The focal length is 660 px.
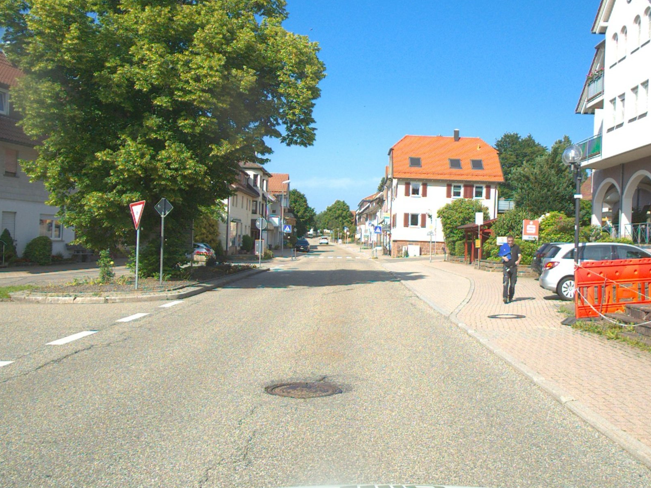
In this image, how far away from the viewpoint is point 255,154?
2076cm

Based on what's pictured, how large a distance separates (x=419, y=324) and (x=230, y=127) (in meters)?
10.7

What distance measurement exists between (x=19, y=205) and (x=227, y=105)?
17.5m

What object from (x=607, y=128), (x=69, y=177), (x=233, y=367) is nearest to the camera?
(x=233, y=367)

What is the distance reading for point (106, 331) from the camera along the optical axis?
12.1m

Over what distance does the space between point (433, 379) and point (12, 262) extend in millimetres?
27901

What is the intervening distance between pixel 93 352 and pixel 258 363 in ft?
8.54

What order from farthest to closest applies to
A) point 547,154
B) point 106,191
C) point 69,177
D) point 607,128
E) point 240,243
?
point 240,243 > point 547,154 > point 607,128 > point 69,177 > point 106,191

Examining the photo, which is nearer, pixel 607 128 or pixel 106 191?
pixel 106 191

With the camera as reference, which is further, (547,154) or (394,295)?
(547,154)

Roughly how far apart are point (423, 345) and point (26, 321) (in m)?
9.00

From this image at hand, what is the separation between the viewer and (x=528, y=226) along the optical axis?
31.6m

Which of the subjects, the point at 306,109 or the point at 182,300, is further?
the point at 306,109

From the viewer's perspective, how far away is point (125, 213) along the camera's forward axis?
20.9 meters

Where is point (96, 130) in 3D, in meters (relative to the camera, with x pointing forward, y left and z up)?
(20.21, 6.88, 3.26)

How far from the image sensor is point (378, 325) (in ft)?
41.7

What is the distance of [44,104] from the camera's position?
18.1 m

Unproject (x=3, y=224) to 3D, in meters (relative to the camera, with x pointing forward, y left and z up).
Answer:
(31.00, 14.75, 0.83)

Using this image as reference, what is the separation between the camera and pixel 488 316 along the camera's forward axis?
47.0 feet

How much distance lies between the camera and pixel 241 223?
62.4 meters

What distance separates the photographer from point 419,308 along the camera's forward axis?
53.9ft

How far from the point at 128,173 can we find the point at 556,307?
11990 millimetres

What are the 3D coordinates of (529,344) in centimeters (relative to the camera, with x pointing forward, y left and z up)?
(1027, -322, -151)
